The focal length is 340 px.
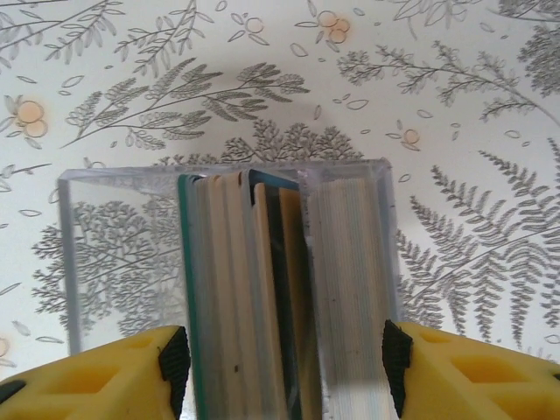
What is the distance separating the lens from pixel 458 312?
170 mm

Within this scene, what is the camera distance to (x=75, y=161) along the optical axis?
0.15 metres

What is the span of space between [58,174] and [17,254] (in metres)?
0.04

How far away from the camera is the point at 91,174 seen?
14.7 centimetres

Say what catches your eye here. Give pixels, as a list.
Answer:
- clear tray (79,262)

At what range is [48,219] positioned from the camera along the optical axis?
14.3 cm

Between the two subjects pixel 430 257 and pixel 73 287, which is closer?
pixel 73 287

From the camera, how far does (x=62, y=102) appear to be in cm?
14.7

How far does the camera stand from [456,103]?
0.582ft

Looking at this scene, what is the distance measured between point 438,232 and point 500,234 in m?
0.04

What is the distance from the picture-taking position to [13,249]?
0.14m

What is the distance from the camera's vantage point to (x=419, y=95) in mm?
174

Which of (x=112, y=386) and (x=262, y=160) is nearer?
(x=112, y=386)

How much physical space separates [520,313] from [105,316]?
0.20m

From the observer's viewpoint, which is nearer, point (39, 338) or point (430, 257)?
point (39, 338)

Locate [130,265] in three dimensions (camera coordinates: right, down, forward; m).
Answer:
(-0.066, 0.024, 0.147)

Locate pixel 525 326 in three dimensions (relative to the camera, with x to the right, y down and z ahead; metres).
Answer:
(0.126, 0.061, 0.175)
